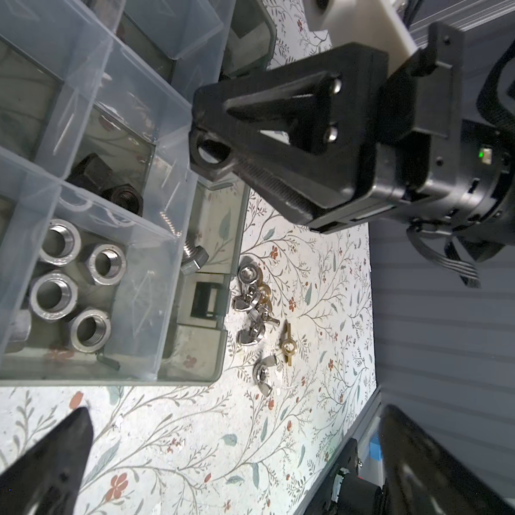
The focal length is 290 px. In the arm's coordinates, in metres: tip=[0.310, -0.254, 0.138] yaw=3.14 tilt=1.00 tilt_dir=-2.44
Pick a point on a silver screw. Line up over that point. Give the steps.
Silver screw: at (330, 134)
Going straight down, the gripper lands at: (111, 380)
Gap right in the picture ≈ 0.044 m
Gap up in the picture ≈ 0.104 m
Picture right, in the arm's axes = (cos(yaw), sin(yaw)) = (cos(3.14), sin(3.14)) = (-1.000, 0.002)
Picture up, in the arm's axes = (-sin(yaw), cos(yaw)) = (-0.002, -1.000)
Move = gap right * picture right + gap up * picture up = 0.044 * (-1.000, 0.002) + 0.104 * (-0.002, -1.000) = (-0.044, -0.104) m
Goal = tip + move = (0.310, -0.254) + (-0.044, -0.104) = (0.266, -0.358) m
Length of the move = sqrt((-0.044)^2 + (-0.104)^2) = 0.113 m
Lined up already (within 0.02 m)? 0.113 >= 0.02, so no
